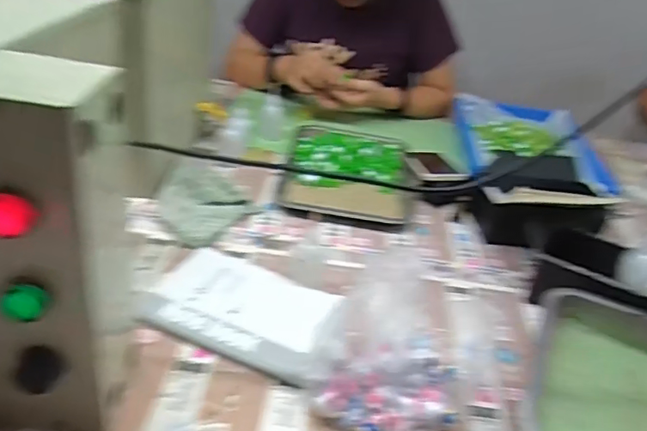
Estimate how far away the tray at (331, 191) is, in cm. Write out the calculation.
Edges: (284, 176), (411, 200)
True size ≈ 21.5 cm
Size in the image = √((411 - 284)² + (200 - 176)²) = 129 px
Focal length ≈ 540 px
Distance from the camera = focal length × true size / size in the image = 540 × 21.5 / 129 = 90.0 cm
